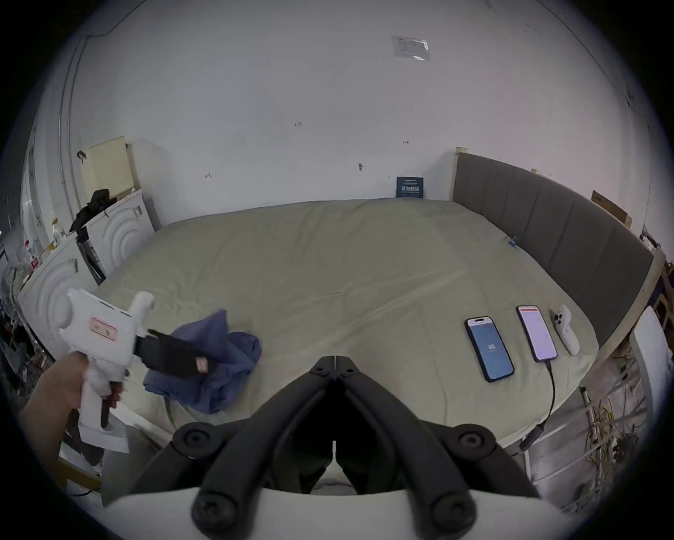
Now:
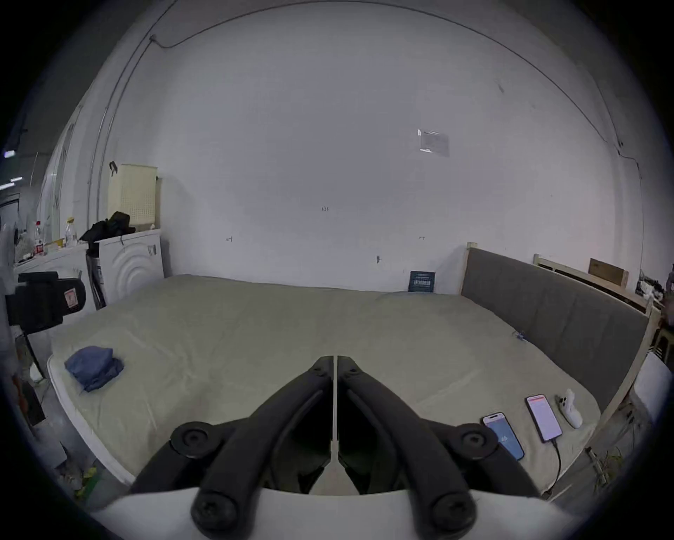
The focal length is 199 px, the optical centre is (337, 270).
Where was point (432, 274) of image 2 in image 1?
[420, 180]
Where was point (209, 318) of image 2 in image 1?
[196, 251]
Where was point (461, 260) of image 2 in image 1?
[450, 165]
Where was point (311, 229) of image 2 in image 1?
[287, 146]
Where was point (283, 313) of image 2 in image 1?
[265, 230]
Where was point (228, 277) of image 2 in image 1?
[214, 213]
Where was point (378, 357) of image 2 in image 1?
[357, 257]
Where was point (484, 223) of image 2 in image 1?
[474, 130]
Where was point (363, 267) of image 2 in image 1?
[346, 176]
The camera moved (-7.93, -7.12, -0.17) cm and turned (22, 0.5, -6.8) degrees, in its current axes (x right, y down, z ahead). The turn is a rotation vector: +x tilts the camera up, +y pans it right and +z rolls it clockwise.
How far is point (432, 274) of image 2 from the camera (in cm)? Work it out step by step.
Match in image 1: (420, 180)
Lens distortion: too large to triangulate
Depth ≈ 121.5 cm
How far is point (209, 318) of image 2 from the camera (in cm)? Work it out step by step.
Match in image 1: (196, 251)
Lens distortion: too large to triangulate
Depth ≈ 67.8 cm
